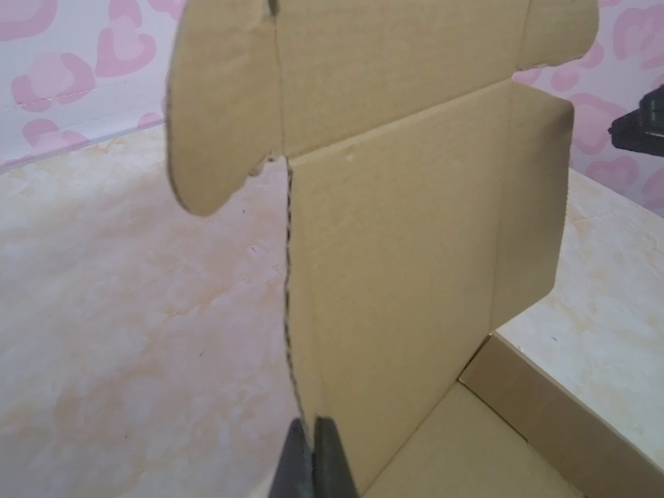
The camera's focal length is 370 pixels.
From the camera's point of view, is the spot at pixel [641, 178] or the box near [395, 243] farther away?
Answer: spot at pixel [641, 178]
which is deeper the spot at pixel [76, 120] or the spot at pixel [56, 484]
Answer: spot at pixel [76, 120]
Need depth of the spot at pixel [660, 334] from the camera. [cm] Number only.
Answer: 36.8
